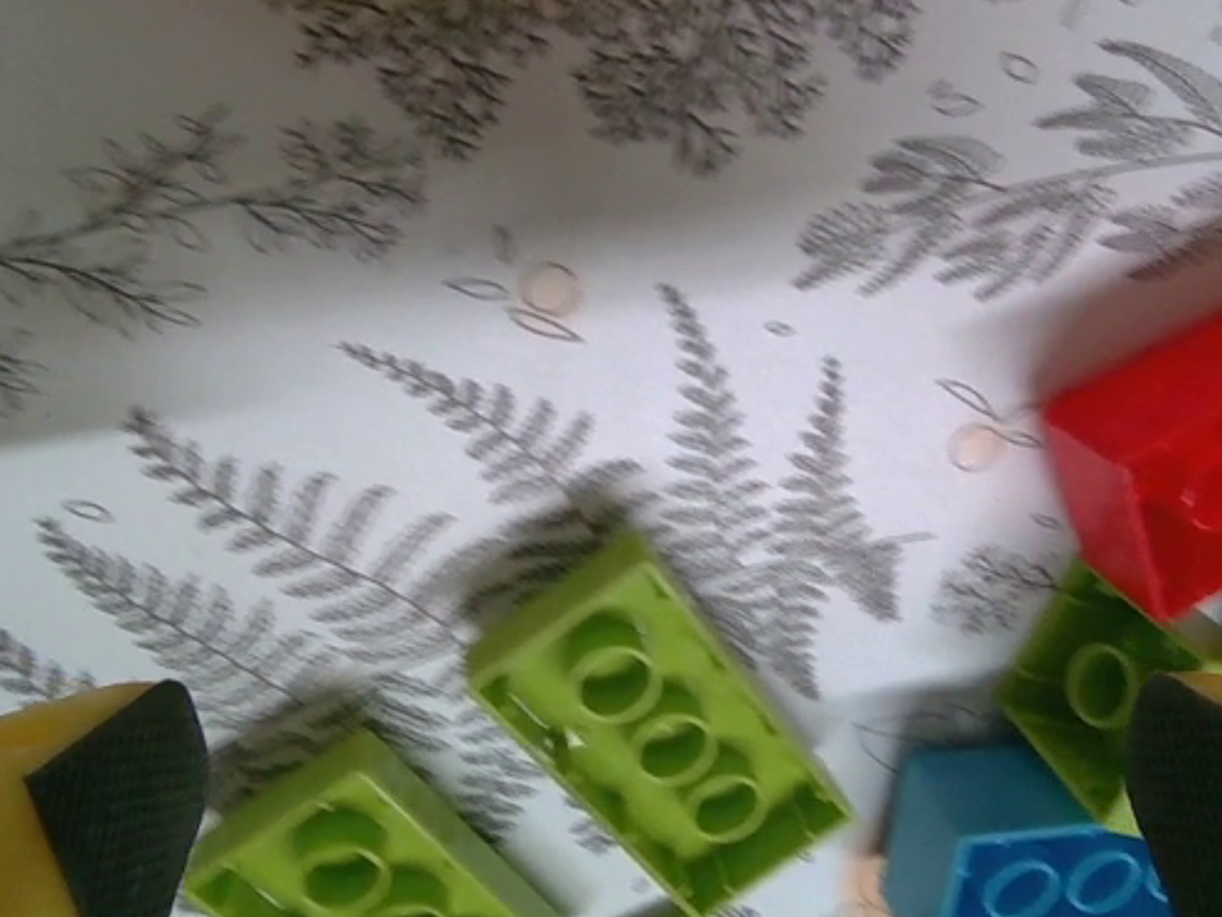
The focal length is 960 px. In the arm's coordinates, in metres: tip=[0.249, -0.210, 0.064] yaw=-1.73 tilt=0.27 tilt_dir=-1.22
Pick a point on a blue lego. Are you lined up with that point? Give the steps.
Blue lego: at (1006, 873)
Where the gripper would land: (578, 499)
Gap right in the picture ≈ 0.064 m
Gap up in the picture ≈ -0.067 m
Picture right, in the arm's axes = (cos(yaw), sin(yaw)) = (cos(-1.73), sin(-1.73)) = (-0.159, -0.987)
Picture up, in the arm's axes = (-sin(yaw), cos(yaw)) = (0.987, -0.159)
Move = gap right × picture right + gap up × picture up = 0.064 × (-0.159, -0.987) + (-0.067) × (0.987, -0.159) = (-0.076, -0.053) m
Target = tip + move = (0.249, -0.210) + (-0.076, -0.053) = (0.173, -0.263) m
Length of the move = √((-0.076)² + (-0.053)²) = 0.093 m
Lined up (within 0.02 m)? 0.093 ≥ 0.02, so no
